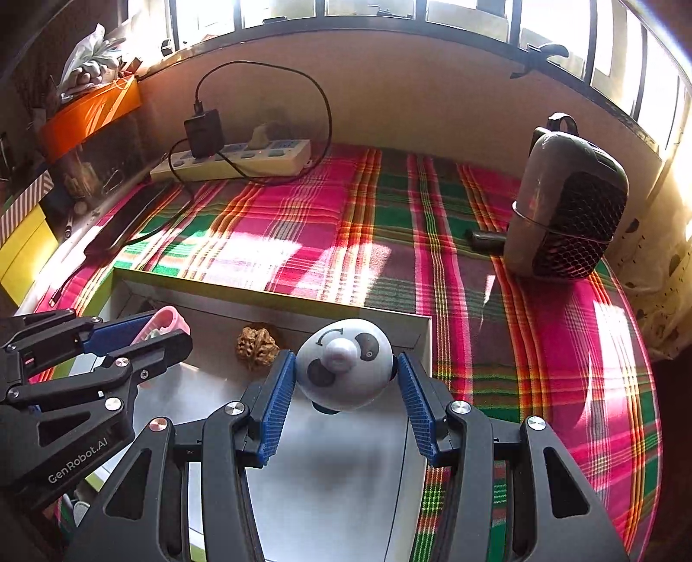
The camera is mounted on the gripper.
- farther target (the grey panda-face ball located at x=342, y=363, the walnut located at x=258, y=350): the walnut
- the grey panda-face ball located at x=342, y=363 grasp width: 0.04 m
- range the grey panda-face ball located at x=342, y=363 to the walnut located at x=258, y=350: 0.05 m
